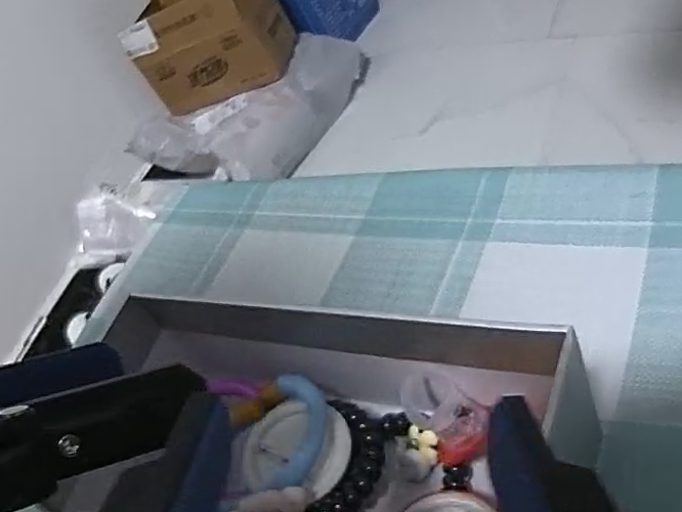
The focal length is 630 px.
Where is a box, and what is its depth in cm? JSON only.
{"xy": [211, 35], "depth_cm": 106.8}
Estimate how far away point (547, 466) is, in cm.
8.9
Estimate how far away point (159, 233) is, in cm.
38.2
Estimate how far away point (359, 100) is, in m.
1.206
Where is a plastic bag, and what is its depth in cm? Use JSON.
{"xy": [262, 132], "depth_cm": 106.9}
